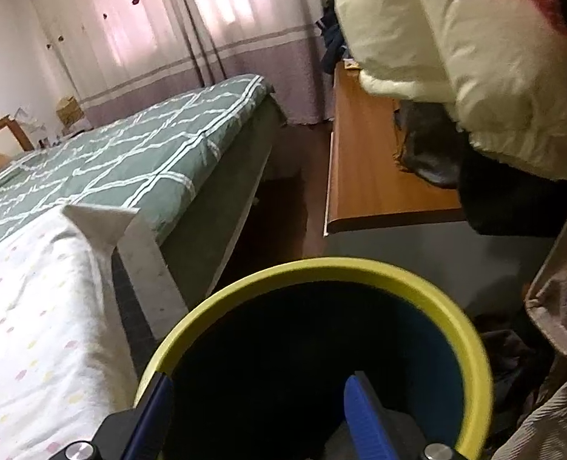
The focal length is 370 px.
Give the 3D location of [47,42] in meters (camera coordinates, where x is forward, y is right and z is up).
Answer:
(2.744, -2.189, 1.935)

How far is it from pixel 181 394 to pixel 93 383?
8.0 centimetres

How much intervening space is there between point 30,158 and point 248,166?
183.8cm

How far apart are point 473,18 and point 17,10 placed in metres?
4.146

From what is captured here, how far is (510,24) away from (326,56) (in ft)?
7.518

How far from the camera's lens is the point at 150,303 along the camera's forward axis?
54.8cm

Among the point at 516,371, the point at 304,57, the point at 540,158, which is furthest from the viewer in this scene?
the point at 304,57

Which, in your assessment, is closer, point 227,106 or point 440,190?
point 440,190

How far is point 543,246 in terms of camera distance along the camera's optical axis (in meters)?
0.535

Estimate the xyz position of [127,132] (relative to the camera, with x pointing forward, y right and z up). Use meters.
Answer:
(1.806, -0.809, 0.542)

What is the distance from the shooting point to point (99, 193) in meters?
1.052

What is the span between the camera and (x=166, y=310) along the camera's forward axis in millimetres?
570

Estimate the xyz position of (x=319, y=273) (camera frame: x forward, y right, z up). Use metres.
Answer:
(0.306, 0.030, -0.035)

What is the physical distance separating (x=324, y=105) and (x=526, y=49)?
110.13 inches

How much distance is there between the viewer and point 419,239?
58.3cm

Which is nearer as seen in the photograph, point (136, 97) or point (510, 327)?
point (510, 327)

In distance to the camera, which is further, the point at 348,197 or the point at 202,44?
the point at 202,44

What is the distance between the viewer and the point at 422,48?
0.249 m

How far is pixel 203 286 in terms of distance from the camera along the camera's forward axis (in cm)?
106.9

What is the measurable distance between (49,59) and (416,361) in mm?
3936

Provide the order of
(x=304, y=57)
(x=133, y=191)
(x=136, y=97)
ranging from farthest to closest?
(x=136, y=97), (x=304, y=57), (x=133, y=191)

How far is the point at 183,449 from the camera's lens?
23.3cm

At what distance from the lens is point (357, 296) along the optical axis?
0.300 meters
